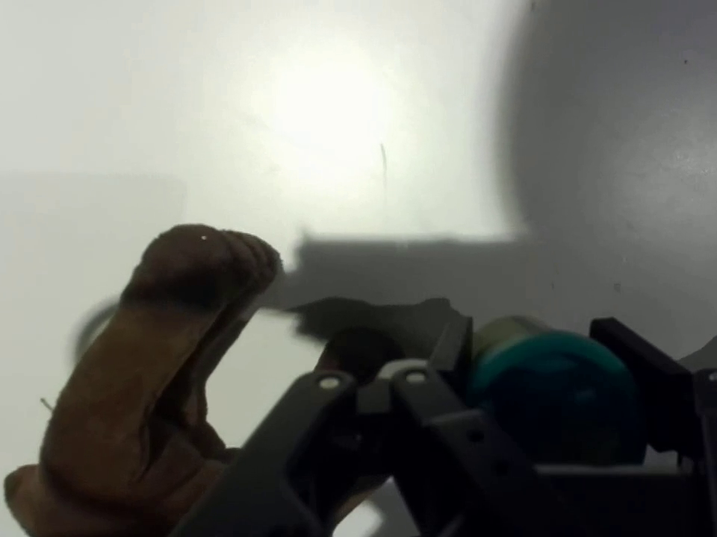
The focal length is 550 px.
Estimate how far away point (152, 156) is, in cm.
20.9
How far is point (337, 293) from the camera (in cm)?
22.1
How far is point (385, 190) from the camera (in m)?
0.217
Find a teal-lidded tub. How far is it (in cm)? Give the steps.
Position in the image: (561, 403)
Opposite edges: (470, 372), (646, 422)
Size in pixels = √((646 − 470)² + (422 − 372)²) = 183 px
Actual size ≈ 4.5 cm
Distance from the camera = focal length × actual size ÷ size in pixels = 550 × 4.5 ÷ 183 = 13.5 cm
